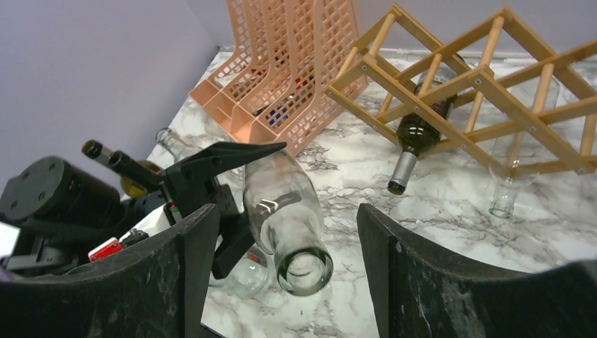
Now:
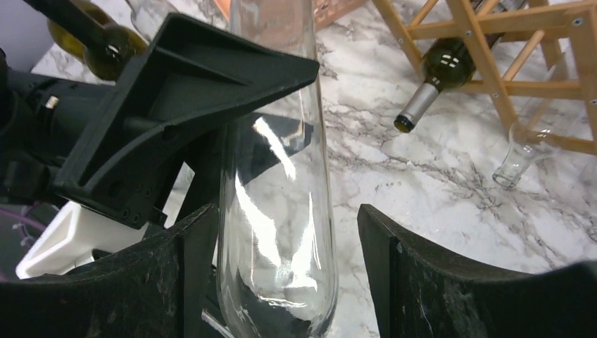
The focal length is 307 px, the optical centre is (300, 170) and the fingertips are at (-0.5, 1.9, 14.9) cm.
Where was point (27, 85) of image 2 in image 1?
[127, 202]
